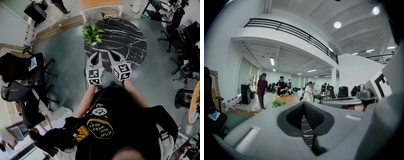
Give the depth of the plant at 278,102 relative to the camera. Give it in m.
Approx. 0.39 metres
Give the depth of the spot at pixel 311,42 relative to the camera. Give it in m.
Approx. 2.15 metres
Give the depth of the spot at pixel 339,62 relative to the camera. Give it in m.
Approx. 3.44 metres
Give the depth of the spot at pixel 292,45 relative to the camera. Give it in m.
Approx. 1.40 metres
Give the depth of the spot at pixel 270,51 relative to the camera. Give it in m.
Approx. 1.95 metres
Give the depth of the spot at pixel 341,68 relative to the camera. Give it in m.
Approx. 3.30 metres
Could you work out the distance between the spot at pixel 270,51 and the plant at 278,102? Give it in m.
Approx. 2.74 metres
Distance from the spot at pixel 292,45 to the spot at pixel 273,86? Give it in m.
Approx. 5.17 metres
